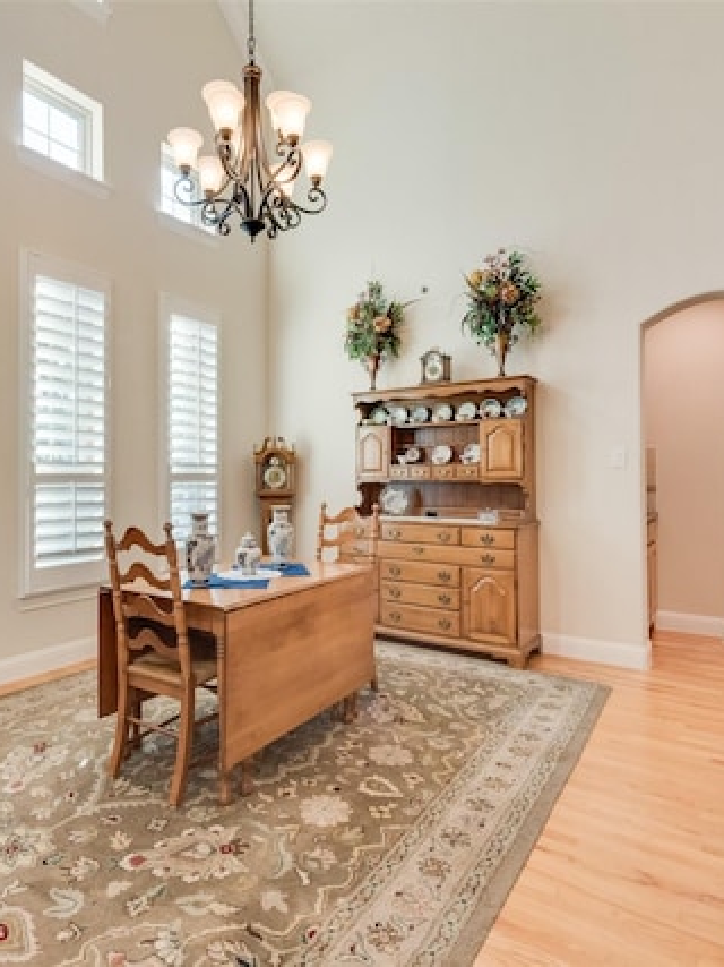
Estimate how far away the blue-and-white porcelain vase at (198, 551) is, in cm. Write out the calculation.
Edge pixels: (202, 510), (198, 583)
Physical span ≈ 32.1 cm
Span in the image = √((202 − 198)² + (583 − 510)²) = 73 px
Focal length ≈ 600 px
Depth = focal length × physical span / span in the image = 600 × 32.1 / 73 = 263.8 cm
